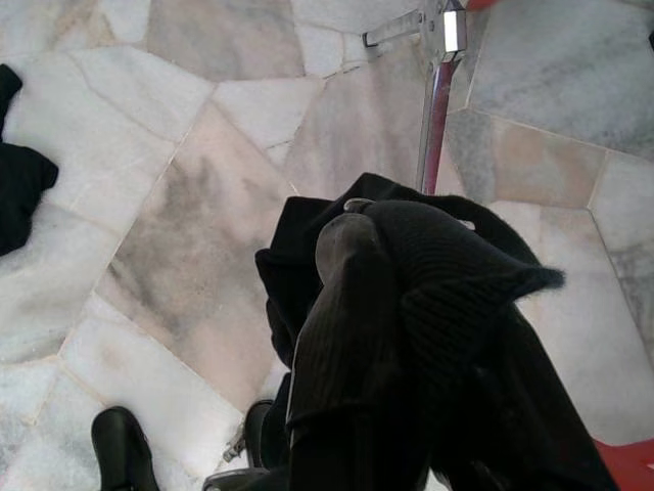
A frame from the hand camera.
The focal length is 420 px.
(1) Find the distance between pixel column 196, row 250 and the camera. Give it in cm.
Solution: 68.1 centimetres
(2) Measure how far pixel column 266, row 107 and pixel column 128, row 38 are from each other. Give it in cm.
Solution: 28.8 centimetres
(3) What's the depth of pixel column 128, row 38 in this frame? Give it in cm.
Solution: 75.0 centimetres
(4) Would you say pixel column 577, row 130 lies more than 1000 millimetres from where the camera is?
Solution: no
